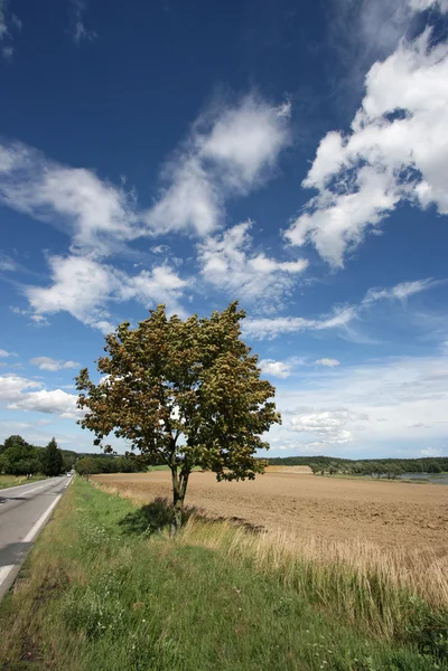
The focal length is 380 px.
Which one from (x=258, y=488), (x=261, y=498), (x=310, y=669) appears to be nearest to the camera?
(x=310, y=669)

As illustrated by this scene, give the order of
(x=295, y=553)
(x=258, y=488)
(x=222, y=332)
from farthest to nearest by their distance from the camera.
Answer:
(x=258, y=488) → (x=222, y=332) → (x=295, y=553)

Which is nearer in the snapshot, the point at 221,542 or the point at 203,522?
the point at 221,542

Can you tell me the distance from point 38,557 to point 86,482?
211 ft

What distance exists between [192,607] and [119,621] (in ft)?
4.17

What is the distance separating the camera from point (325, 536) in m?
18.0

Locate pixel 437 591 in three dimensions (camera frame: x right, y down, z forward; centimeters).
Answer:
(375, 450, 673)

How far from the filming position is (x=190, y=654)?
5.09 meters

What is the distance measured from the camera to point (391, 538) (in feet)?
62.5

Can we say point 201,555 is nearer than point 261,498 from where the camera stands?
Yes

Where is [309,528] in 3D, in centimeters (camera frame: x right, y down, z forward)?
(461, 1040, 2058)

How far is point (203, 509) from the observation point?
83.9ft

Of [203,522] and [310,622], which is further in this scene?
[203,522]

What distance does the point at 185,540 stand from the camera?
40.8ft

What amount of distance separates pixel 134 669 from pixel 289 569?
4.93 m

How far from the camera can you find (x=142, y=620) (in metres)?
5.82

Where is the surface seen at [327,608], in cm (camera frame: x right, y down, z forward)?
(190, 502, 702)

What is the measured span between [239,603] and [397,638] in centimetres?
252

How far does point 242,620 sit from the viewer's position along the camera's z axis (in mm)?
5973

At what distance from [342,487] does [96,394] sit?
6168 centimetres

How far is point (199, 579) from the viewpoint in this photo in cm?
776

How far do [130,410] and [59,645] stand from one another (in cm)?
846

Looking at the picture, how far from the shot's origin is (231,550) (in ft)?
34.1
